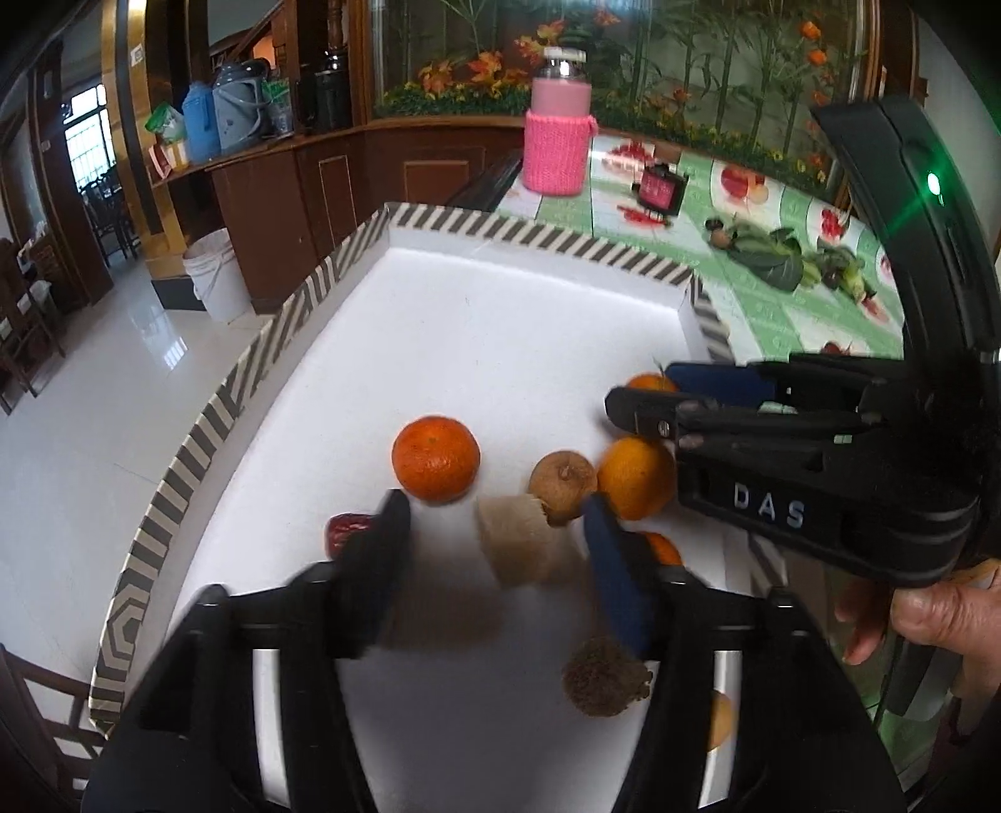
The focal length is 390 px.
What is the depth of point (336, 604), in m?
0.069
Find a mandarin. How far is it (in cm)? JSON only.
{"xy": [436, 459], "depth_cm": 13.3}
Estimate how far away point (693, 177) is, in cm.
46.9
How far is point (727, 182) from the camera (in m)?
0.457
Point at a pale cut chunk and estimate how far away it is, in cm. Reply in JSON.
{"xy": [518, 544], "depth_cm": 11.6}
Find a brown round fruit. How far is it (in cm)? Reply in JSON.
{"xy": [561, 481], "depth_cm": 13.3}
